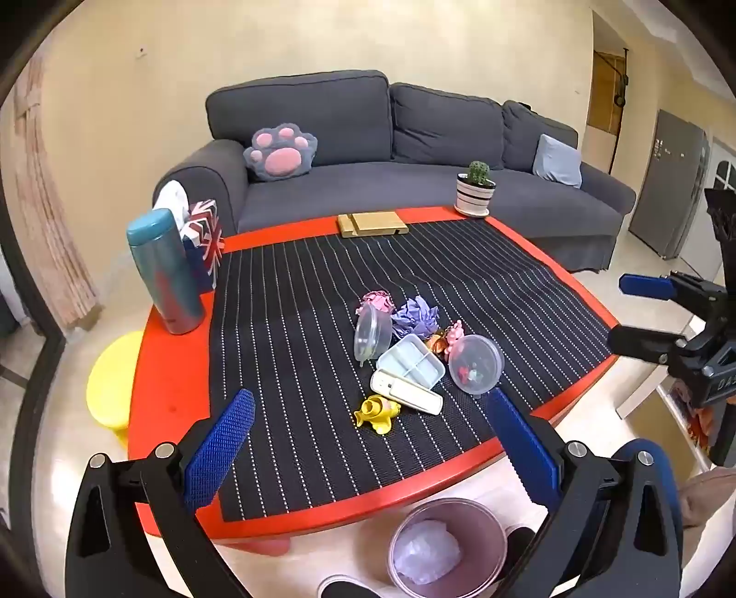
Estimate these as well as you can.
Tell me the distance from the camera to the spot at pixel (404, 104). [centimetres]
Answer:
102.3 centimetres
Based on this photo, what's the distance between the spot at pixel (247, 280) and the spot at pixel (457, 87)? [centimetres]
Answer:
167.3 centimetres
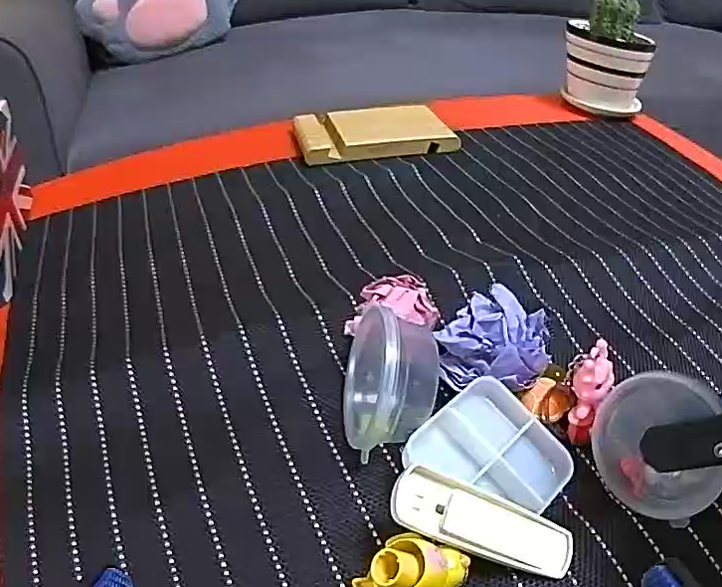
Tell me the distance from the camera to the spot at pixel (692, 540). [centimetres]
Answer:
21.3 centimetres
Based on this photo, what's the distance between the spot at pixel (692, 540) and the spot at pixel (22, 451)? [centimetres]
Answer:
30.9 centimetres
